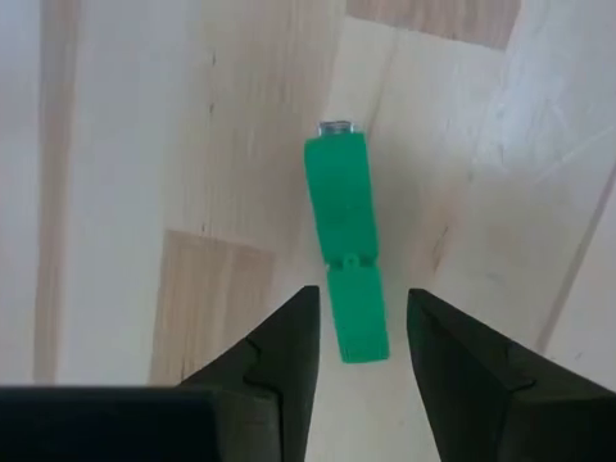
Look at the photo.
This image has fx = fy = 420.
Report the depth value at point 592,299.
13.1 cm
How far from the camera would you say point 461,415 is?
7.1 cm
What is the distance between the camera and point 113,315?
14.9 cm
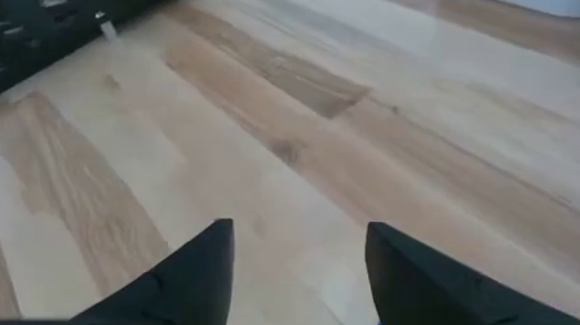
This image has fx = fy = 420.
Report the depth value at point 176,67.
36.8 cm
How far from the camera would you say point 149,35 is?
41.5 cm
What is the distance between the camera and point 425,34?
32.5 cm
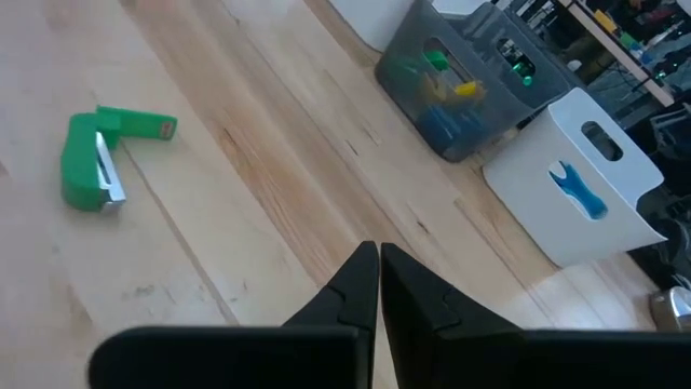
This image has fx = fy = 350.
Report the depth value at point 397,295.
8.1 cm
How far from the camera would you say point 660,296 is?
38.7 cm
What is the distance between the camera and point 659,82?
241.6 cm
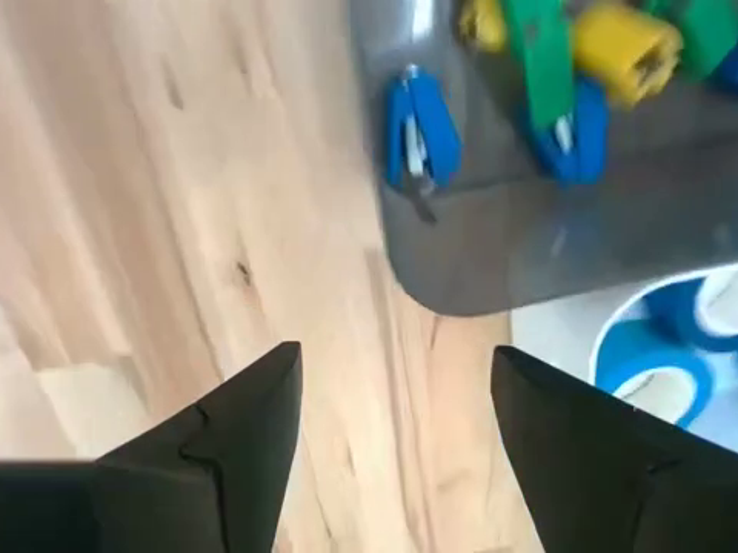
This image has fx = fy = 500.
Report the depth value at point 380,363.
24.2 cm
How far from the camera would you say point 612,46 is?
17.2 cm
What is the distance between the camera and point 111,383?
22.4 cm
